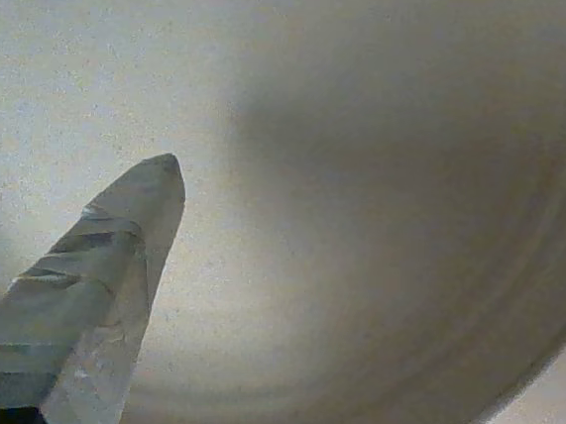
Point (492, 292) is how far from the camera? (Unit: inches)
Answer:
5.1
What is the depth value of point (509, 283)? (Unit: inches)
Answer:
5.1
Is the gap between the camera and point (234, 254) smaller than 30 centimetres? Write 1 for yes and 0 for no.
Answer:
1
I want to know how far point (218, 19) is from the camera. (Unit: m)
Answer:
0.162
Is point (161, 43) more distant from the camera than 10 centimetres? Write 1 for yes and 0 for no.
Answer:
1
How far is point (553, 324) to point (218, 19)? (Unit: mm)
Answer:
107
